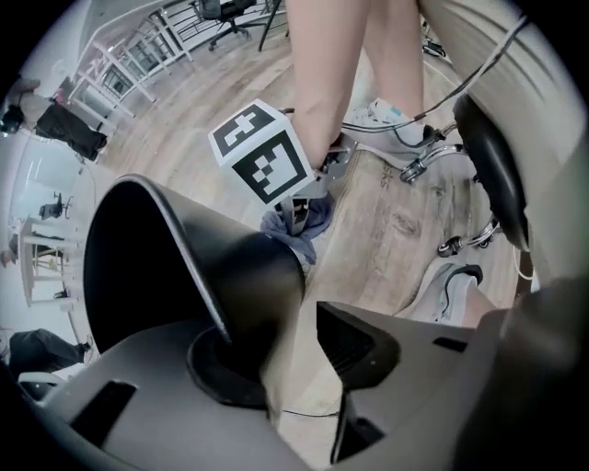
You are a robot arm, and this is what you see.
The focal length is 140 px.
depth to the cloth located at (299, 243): 26.6 cm
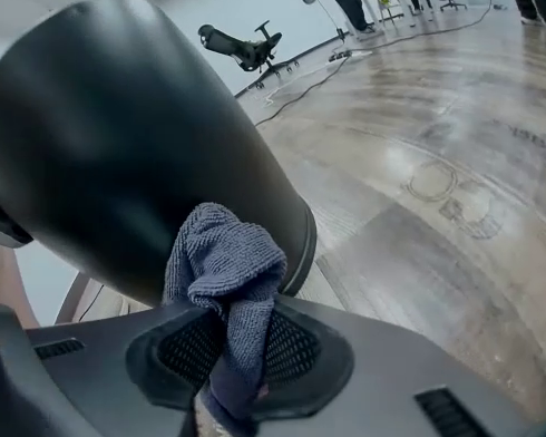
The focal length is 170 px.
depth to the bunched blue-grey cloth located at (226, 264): 7.8 cm
